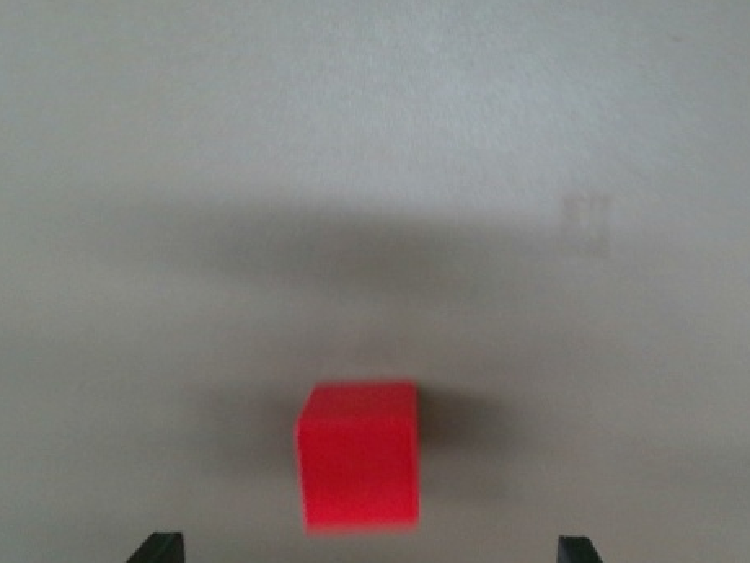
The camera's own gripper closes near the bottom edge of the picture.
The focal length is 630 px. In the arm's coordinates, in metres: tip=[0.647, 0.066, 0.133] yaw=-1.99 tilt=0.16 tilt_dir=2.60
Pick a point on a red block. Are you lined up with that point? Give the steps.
Red block: at (359, 426)
Spot straight below the gripper: (390, 412)
Error right in the picture ≈ -0.012 m
Error up in the picture ≈ -0.003 m
Picture right, in the arm's axes = (cos(yaw), sin(yaw)) = (cos(-1.99), sin(-1.99)) = (-0.407, -0.913)
Picture up, in the arm's axes = (-sin(yaw), cos(yaw)) = (0.913, -0.407)
Move = error right * picture right + error up * picture up = -0.012 * (-0.407, -0.913) + (-0.003) * (0.913, -0.407) = (0.002, 0.012) m
New position = tip + move = (0.647, 0.066) + (0.002, 0.012) = (0.649, 0.078) m
Length of the move = sqrt(0.002^2 + 0.012^2) = 0.012 m
Lined up (within 0.02 m)? 0.012 < 0.02, so yes
